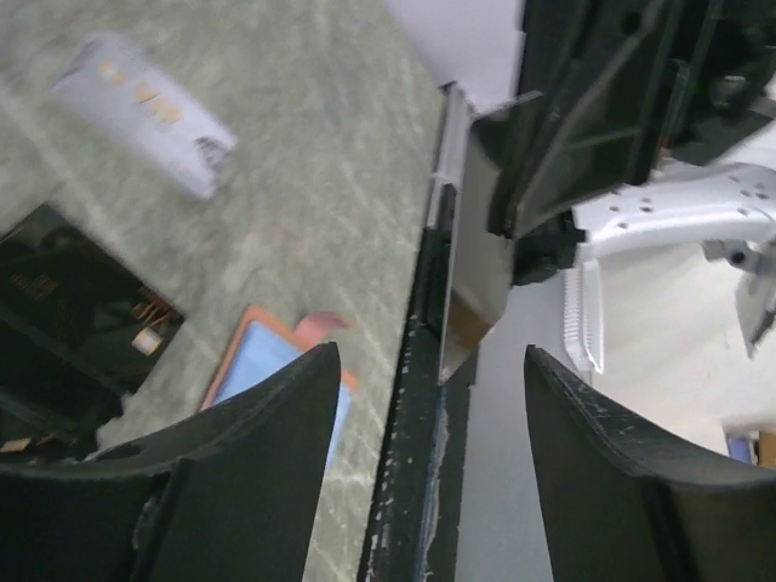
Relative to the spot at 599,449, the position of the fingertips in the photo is higher.
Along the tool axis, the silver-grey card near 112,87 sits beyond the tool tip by 17.7 centimetres.
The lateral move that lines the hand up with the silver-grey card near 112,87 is 17.7 centimetres to the left.
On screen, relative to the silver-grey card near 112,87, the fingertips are lower.
